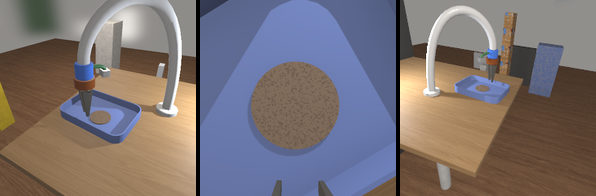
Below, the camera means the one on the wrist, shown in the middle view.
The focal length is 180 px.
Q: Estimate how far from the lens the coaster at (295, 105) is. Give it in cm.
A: approx. 17.9 cm
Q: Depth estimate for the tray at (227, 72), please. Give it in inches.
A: approx. 6.9 in
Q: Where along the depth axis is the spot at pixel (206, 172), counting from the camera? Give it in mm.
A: approx. 180 mm
